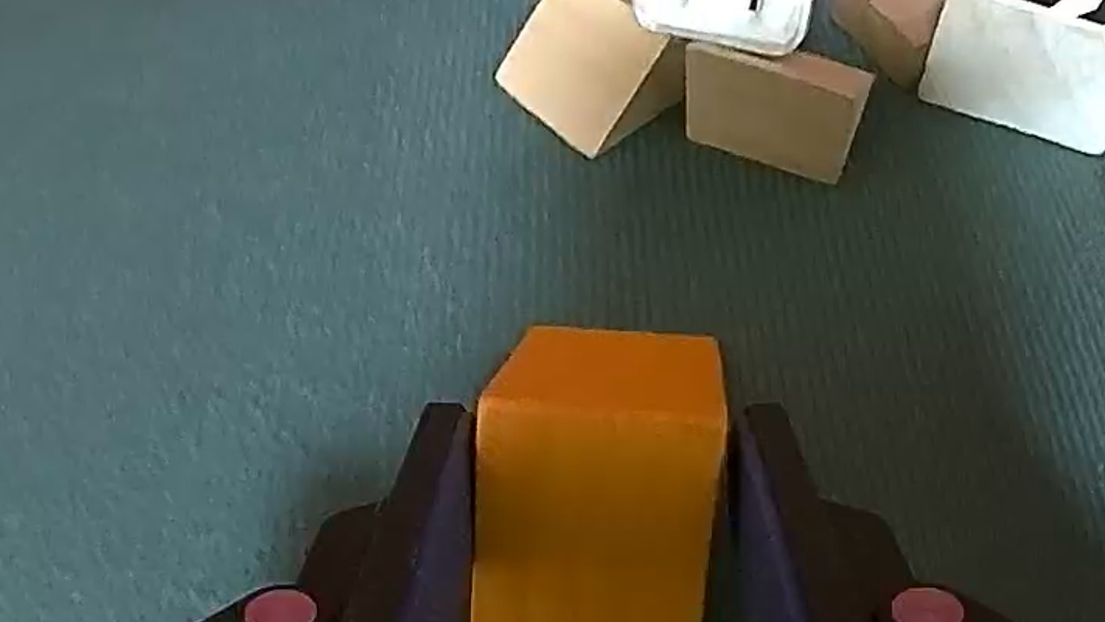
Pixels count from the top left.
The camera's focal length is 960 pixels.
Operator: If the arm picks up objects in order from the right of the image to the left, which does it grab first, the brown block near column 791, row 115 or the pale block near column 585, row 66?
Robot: The brown block.
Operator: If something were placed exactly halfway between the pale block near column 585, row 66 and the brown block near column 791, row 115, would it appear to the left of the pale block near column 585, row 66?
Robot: No.
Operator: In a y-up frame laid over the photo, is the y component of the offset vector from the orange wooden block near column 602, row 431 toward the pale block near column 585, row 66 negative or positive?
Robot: Positive.
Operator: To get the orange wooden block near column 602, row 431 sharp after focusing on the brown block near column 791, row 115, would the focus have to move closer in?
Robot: Yes.
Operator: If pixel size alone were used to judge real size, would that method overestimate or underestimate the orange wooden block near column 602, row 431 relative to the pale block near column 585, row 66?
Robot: Overestimate.
